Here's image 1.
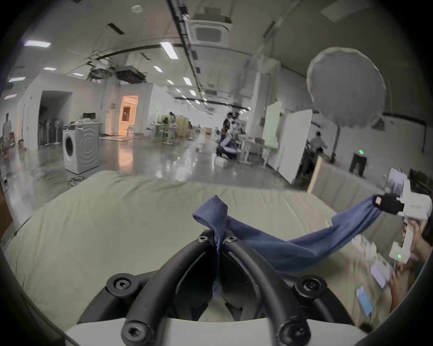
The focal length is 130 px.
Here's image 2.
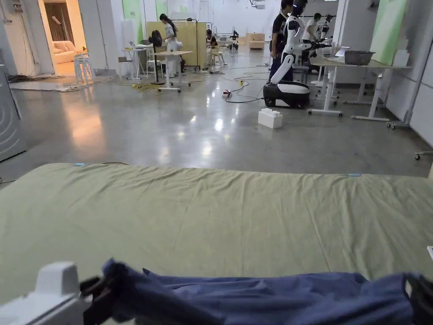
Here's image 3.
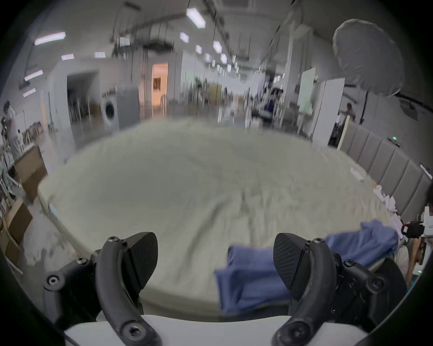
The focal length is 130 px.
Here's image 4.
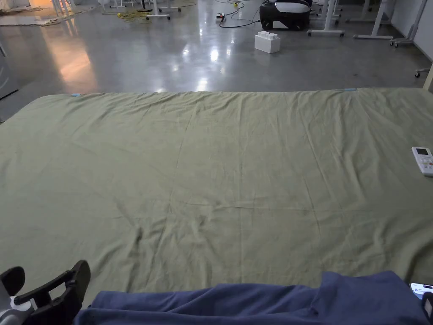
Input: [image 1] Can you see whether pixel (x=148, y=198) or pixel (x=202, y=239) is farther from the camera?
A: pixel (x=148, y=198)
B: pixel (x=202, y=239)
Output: A: pixel (x=148, y=198)
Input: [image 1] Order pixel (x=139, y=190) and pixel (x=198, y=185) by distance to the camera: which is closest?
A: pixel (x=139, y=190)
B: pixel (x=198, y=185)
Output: A: pixel (x=139, y=190)
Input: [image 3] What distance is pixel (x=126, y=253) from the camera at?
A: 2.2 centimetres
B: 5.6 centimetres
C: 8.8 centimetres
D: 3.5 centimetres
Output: B: 5.6 centimetres
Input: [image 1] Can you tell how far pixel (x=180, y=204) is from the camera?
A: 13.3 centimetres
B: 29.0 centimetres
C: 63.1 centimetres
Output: C: 63.1 centimetres
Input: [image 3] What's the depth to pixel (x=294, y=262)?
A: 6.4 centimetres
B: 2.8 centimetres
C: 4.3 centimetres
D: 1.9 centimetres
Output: A: 6.4 centimetres
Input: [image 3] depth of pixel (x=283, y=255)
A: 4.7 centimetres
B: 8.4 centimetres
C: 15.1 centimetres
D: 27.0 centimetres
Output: B: 8.4 centimetres
